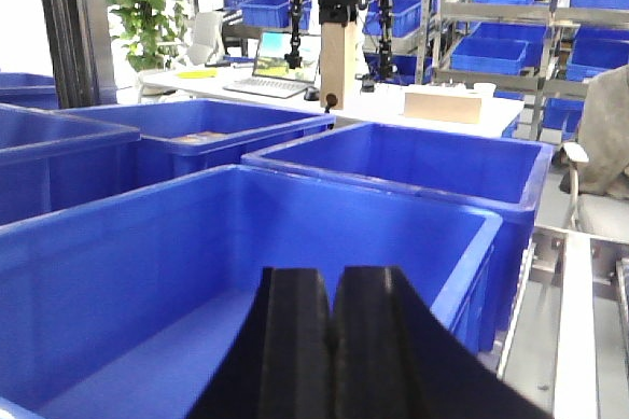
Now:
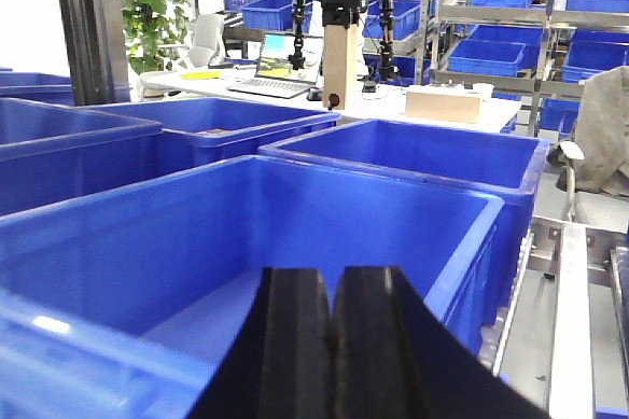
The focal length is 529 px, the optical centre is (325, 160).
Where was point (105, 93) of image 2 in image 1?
[89, 94]
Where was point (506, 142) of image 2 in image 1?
[507, 148]
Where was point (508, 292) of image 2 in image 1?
[509, 309]
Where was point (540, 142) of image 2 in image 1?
[542, 148]
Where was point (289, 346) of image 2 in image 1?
on the gripper
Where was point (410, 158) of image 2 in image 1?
[407, 164]
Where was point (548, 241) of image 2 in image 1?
[551, 252]
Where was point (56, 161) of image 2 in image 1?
[21, 171]
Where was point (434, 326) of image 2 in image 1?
on the gripper
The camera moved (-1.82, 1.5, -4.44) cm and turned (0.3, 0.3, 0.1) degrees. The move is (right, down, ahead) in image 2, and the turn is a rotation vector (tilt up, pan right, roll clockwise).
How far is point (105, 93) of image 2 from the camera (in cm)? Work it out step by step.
In image 1: (89, 94)
Lens distortion: small
With the camera's turn undone = (89, 94) rotated by (-0.3, -0.3, -0.1) degrees = (86, 97)
Disparity in x = 86 - 105 = -19 px
Pixels from centre = 86 - 325 = -239 px
Depth = (focal length * move right - pixels from centre * move ahead) / disparity = (529 * (-1.82) - (-239) * (-4.44)) / (-19) = (-962.78 - 1061.16) / (-19) = -2023.94 / (-19) = 106.5 cm
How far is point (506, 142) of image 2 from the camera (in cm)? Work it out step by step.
In image 1: (507, 148)
Lens distortion: small
With the camera's turn undone = (507, 148) rotated by (-0.3, -0.3, -0.1) degrees = (504, 150)
Disparity in y = 150 - 142 = 8 px, too small to triangulate
Depth ~ 98.7 cm
